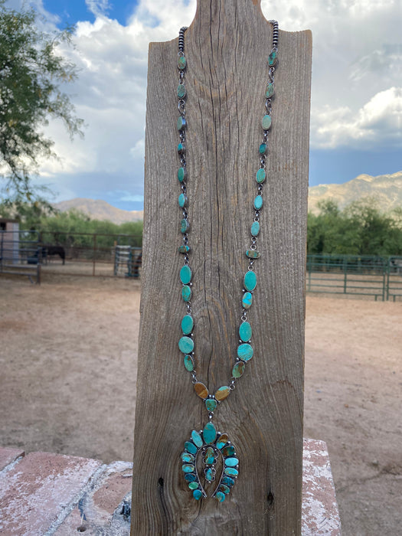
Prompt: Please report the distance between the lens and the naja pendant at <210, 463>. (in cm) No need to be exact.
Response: Maybe 43 cm.

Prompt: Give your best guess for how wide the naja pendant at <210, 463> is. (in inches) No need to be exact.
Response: My estimate is 2 in.

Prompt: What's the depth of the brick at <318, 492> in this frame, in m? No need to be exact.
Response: The brick at <318, 492> sits about 0.58 m away.

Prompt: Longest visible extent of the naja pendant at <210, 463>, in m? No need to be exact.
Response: My estimate is 0.06 m.

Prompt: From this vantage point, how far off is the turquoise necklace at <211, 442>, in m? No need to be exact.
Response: Roughly 0.43 m.

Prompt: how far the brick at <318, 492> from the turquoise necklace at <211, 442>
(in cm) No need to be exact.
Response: They're about 21 cm apart.

